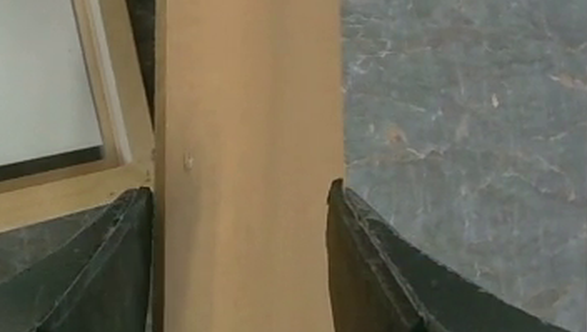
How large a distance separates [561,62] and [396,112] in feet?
0.758

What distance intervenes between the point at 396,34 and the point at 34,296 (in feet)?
1.408

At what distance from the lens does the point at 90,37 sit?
0.333 meters

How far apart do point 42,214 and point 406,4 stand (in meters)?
0.304

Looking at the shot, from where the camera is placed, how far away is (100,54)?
0.330 metres

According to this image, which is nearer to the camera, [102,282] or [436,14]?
[102,282]

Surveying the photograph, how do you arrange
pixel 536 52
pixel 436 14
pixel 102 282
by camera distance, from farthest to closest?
pixel 536 52 → pixel 436 14 → pixel 102 282

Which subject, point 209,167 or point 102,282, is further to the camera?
point 209,167

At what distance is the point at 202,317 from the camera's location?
6.27 inches

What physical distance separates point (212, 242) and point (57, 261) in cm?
7.0

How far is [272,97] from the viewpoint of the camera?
0.216 meters

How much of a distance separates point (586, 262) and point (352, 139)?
0.291 metres

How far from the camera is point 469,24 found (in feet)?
1.804

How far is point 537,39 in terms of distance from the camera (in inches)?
24.20

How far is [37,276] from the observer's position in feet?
0.312

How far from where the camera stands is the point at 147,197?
0.460ft

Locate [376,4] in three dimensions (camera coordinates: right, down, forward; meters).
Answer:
(0.054, -0.108, 0.480)

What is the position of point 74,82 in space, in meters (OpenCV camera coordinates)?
(-0.104, -0.039, 0.333)

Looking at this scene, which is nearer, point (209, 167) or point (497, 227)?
point (209, 167)

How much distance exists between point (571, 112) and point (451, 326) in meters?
0.605

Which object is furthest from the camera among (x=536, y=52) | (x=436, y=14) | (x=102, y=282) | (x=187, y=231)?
(x=536, y=52)

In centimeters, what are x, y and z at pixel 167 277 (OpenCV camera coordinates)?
(-2.6, 2.2, 14.6)

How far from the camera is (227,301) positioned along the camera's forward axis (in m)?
0.174
